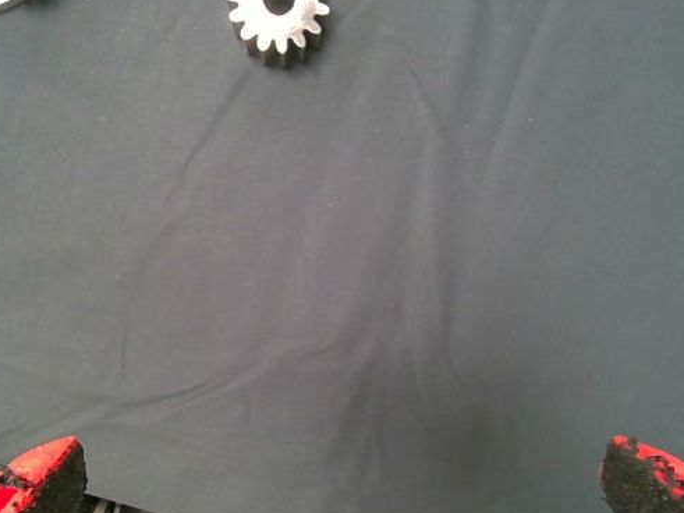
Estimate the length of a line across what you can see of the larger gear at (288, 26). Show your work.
True size: about 4.6 cm
Edge pixels: (234, 26), (323, 26)
Apparent size = 323 - 234 = 89 px
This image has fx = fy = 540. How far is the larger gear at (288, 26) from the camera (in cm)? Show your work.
Distance from the camera = focal length * true size / apparent size = 540 * 4.6 / 89 = 27.9 cm
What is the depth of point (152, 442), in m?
0.341
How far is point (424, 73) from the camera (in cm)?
29.9
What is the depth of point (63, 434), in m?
0.337
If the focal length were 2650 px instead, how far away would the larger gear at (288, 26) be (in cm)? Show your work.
Distance from the camera = focal length * true size / apparent size = 2650 * 4.6 / 89 = 137.0 cm
